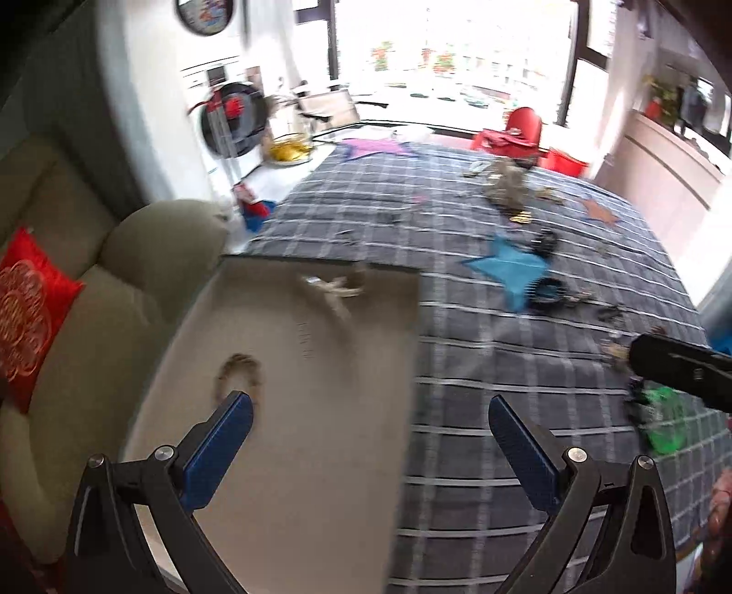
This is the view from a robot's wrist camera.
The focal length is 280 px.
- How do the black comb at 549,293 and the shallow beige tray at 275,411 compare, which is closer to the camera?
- the shallow beige tray
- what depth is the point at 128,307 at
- Roughly 373 mm.
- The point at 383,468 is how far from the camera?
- Estimated at 171 mm.
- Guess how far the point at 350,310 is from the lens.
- 251 mm or so.
